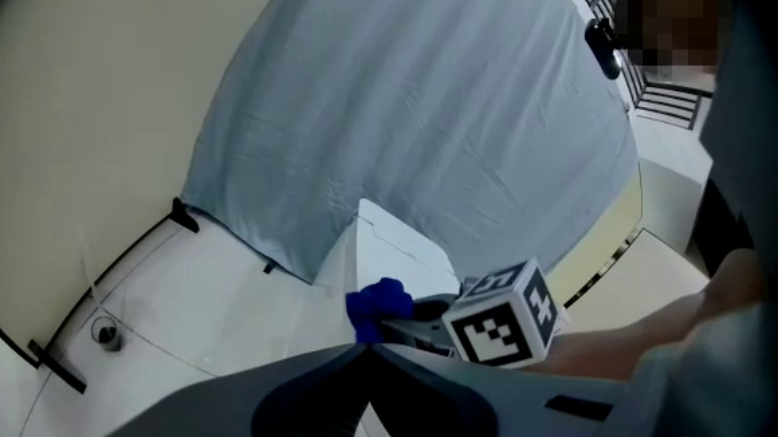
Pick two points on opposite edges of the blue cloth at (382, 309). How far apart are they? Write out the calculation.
Actual span ≈ 9.1 cm
Edges: (351, 323), (411, 298)
Span in pixels = √((411 − 351)² + (323 − 298)²) = 65 px
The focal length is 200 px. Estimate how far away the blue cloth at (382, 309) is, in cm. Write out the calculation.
Depth = focal length × actual span ÷ span in pixels = 200 × 9.1 ÷ 65 = 28.0 cm
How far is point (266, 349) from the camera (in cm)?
60.0
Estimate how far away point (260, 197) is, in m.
0.766
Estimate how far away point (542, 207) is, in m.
0.810
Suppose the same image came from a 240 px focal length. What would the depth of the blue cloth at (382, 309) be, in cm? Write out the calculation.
Depth = focal length × actual span ÷ span in pixels = 240 × 9.1 ÷ 65 = 33.6 cm
